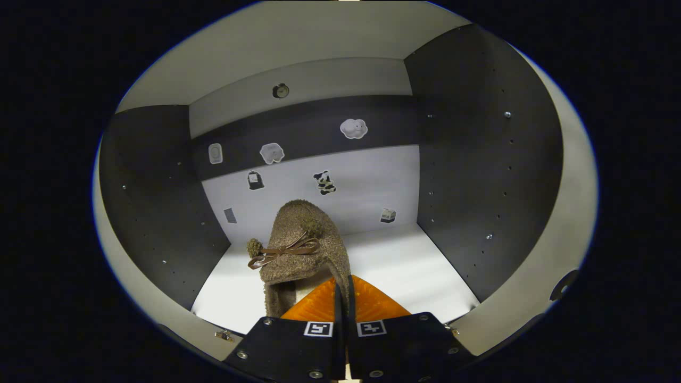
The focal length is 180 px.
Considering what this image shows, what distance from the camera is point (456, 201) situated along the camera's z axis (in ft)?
0.75

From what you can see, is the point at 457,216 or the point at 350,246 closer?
the point at 457,216

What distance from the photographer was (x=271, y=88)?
0.25 metres

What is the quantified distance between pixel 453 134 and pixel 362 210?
10.42 inches

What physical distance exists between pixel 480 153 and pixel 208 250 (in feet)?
1.80

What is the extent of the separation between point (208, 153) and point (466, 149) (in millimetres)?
488

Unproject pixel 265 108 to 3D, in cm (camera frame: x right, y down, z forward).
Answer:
(-14.9, -19.4, 27.0)

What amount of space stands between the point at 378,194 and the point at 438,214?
0.14 metres

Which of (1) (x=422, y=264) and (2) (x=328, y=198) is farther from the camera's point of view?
(2) (x=328, y=198)

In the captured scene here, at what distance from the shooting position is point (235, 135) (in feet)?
0.93

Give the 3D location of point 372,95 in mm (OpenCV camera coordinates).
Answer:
(60, -223, 275)

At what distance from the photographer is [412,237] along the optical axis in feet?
1.17

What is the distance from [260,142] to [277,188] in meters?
0.12

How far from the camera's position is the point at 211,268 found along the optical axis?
0.28 meters

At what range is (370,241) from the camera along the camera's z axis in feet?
1.22

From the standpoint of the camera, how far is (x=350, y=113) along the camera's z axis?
0.29m

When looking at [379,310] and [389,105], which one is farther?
[389,105]

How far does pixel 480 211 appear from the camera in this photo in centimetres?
17.1

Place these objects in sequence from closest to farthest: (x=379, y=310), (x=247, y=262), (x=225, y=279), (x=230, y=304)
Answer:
(x=379, y=310)
(x=230, y=304)
(x=225, y=279)
(x=247, y=262)

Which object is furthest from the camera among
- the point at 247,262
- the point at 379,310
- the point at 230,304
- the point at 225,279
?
the point at 247,262

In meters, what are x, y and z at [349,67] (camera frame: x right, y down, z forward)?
(0.016, -0.287, 0.245)

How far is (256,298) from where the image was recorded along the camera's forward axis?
0.23 metres

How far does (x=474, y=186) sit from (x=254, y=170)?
0.40 meters
